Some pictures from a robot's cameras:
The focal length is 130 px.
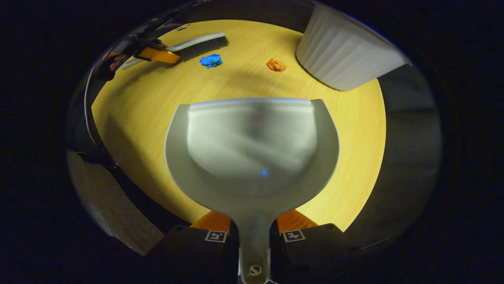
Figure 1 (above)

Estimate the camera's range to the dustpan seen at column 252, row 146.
16.4 centimetres.
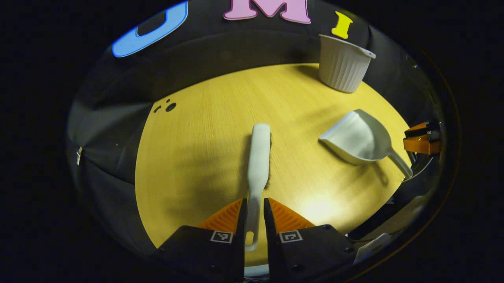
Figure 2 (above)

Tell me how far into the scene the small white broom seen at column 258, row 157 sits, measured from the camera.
17.9 centimetres.
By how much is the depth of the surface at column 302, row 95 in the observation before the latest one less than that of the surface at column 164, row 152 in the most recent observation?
4.3 centimetres.
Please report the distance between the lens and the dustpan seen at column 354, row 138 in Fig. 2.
21.9 centimetres.
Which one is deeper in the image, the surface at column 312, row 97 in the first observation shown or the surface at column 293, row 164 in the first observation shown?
The surface at column 312, row 97 in the first observation shown.
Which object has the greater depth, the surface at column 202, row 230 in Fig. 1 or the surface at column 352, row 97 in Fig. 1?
The surface at column 352, row 97 in Fig. 1.
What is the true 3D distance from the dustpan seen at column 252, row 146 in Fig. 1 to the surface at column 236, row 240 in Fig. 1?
12.5 centimetres.
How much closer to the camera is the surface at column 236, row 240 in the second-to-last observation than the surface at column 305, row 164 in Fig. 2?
15.3 centimetres.
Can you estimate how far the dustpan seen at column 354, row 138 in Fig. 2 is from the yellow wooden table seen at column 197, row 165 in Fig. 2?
35.9 centimetres.
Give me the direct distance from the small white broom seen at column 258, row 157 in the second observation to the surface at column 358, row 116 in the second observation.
30.8 centimetres.
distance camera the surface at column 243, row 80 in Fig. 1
21.8 centimetres.
